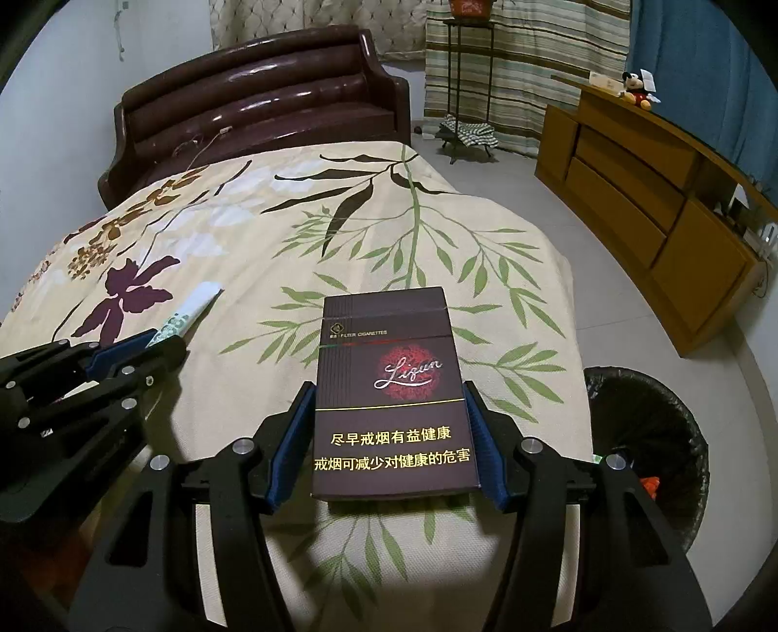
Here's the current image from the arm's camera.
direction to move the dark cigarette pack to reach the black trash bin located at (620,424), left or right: right
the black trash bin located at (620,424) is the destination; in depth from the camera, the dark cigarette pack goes farther
